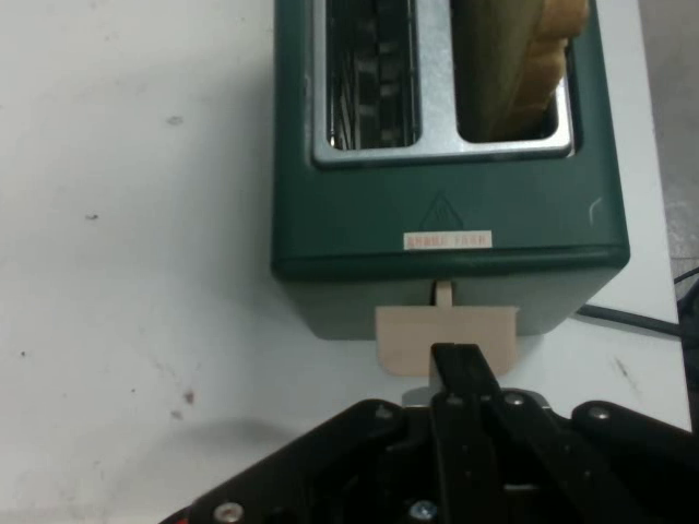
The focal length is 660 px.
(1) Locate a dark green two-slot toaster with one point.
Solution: 448,218
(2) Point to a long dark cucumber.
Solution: no long dark cucumber visible
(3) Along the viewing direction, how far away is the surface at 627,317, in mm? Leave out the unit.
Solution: 369
